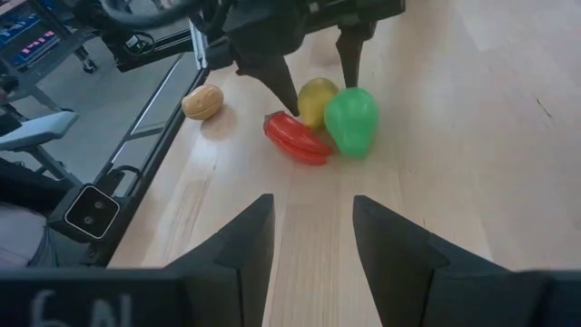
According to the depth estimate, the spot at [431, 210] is eight inches from the camera.
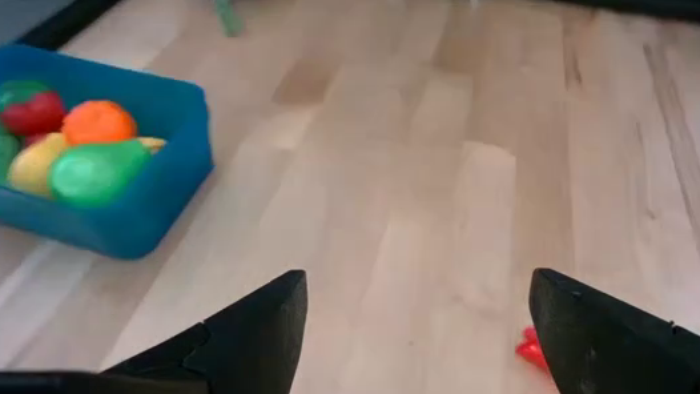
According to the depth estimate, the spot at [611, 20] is twenty-one inches from the camera.
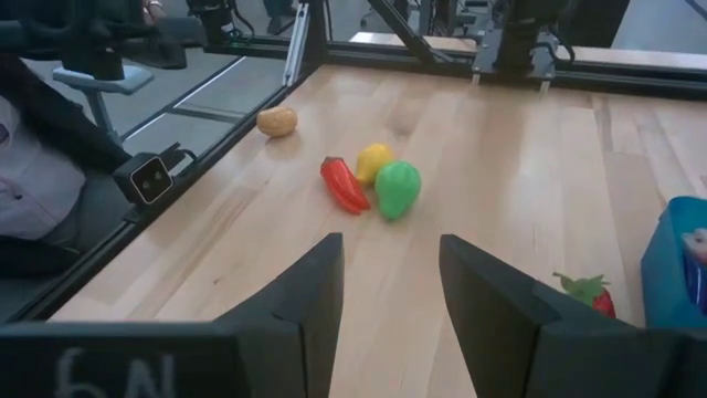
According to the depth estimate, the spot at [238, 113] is ninety-four inches from the camera.
